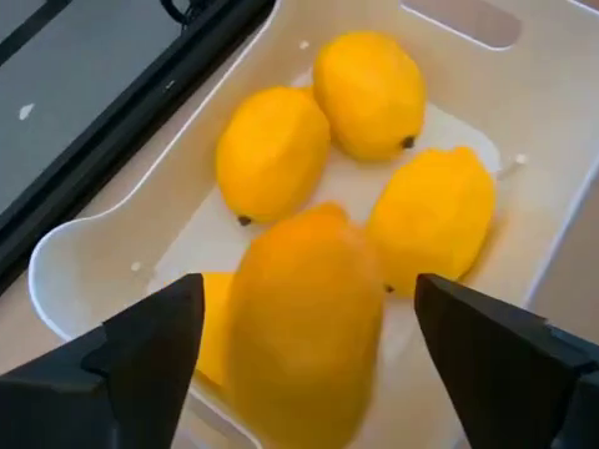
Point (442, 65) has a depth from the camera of 20cm.
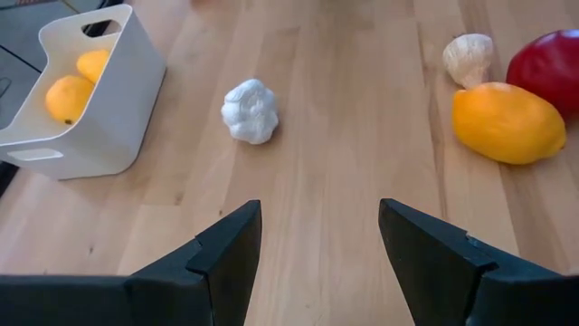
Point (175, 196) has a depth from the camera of 29cm.
